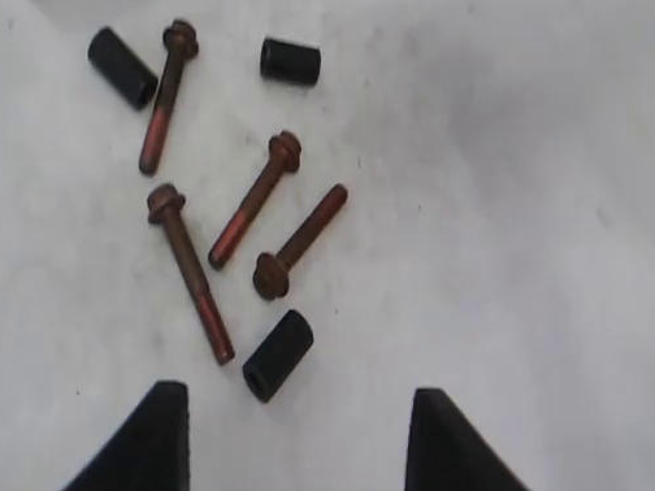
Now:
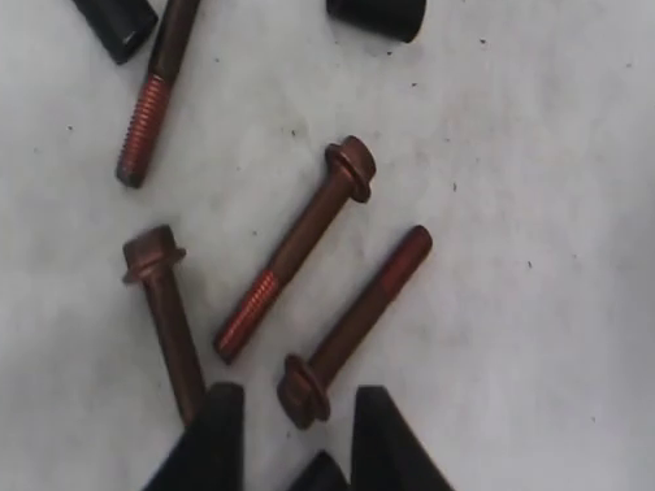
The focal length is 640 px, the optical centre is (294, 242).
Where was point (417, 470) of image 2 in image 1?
on the gripper
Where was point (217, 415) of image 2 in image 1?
on the gripper
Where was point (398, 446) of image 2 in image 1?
on the gripper
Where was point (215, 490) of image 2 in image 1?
on the gripper
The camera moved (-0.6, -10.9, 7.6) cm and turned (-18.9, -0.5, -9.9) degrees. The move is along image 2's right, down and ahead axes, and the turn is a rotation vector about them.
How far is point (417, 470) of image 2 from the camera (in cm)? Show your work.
Same point in image 1: it moves with the camera, so can't triangulate
Estimated depth ≈ 9.1 cm
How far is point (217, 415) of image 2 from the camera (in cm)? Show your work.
Same point in image 1: it moves with the camera, so can't triangulate
Estimated depth ≈ 10.2 cm
